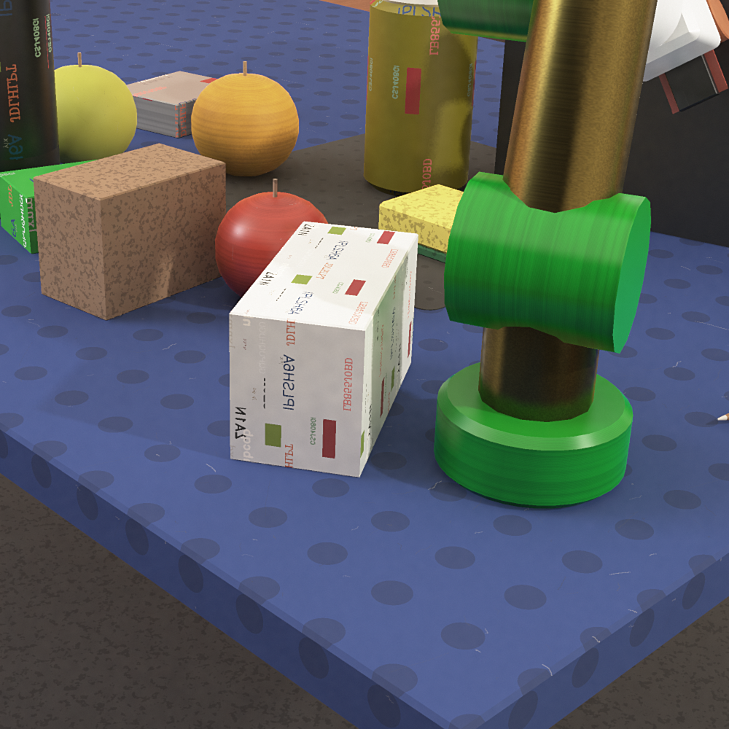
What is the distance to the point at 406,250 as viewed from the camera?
653 mm

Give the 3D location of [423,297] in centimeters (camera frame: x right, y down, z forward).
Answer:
(3.5, -4.0, 79.0)

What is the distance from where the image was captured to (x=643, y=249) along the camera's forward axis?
576 millimetres

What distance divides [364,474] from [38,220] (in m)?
0.272

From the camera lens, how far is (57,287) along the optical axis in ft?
2.498

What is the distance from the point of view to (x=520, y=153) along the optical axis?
55.4 cm

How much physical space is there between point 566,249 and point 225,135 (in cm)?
45.9

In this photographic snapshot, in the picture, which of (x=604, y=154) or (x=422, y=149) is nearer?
(x=604, y=154)

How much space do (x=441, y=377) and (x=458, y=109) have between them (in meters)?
0.302

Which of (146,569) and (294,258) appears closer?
(146,569)

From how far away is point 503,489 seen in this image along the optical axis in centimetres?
57.5

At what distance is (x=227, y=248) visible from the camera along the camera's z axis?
74.3 cm

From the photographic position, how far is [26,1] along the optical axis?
2.754 ft

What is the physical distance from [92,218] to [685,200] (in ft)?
1.309

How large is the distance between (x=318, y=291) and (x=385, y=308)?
0.031 metres

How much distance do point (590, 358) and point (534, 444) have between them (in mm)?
46

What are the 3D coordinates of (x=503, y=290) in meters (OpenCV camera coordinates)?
(0.057, -0.030, 0.550)

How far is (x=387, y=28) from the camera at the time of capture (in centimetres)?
90.8

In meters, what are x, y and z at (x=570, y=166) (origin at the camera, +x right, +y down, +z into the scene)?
(0.084, -0.080, 0.543)

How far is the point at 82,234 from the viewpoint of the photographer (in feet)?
2.400

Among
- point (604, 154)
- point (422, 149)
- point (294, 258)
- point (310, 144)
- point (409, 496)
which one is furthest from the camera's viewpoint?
point (310, 144)

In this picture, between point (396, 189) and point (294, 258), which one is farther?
point (396, 189)

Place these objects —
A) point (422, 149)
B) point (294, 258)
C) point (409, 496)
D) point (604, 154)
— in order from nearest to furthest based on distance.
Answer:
point (604, 154) → point (409, 496) → point (294, 258) → point (422, 149)
